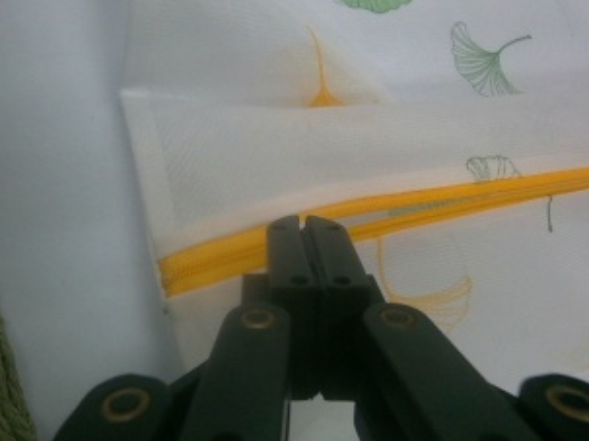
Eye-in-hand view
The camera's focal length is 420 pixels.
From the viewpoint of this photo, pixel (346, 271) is 8.7 cm away.
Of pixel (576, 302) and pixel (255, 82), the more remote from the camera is pixel (576, 302).
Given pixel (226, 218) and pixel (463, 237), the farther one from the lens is pixel (463, 237).
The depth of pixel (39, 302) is 14.3 cm.
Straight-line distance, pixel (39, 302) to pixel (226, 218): 7.4 cm.
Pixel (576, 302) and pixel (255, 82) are 19.9 cm apart.
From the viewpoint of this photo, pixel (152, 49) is 16.9 cm away.
